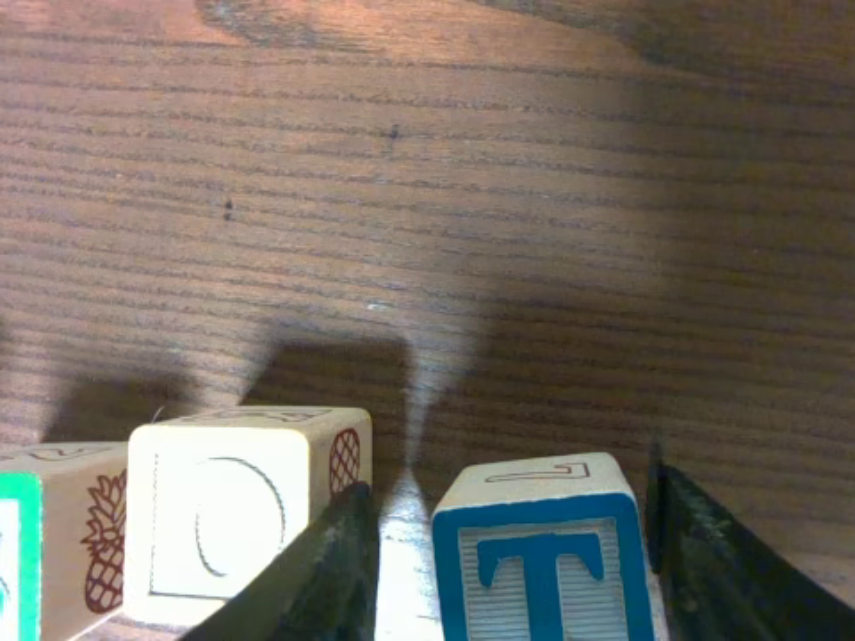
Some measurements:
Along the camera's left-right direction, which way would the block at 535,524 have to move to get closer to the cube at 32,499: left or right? left
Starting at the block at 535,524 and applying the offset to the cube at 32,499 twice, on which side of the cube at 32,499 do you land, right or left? left
